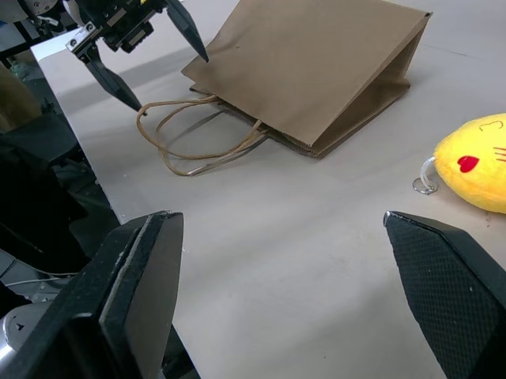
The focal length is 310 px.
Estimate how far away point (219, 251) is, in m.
0.216
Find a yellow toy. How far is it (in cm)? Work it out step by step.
Pixel: (470, 157)
Endpoints: (469, 121), (469, 201)
Size in pixels = 201 − 121 = 80 px
Actual size ≈ 5.0 cm
Depth = focal length × actual size / size in pixels = 310 × 5.0 / 80 = 19.4 cm
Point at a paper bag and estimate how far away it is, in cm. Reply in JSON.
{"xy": [311, 67], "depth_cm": 26.2}
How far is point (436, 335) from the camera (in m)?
0.075
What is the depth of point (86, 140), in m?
0.344
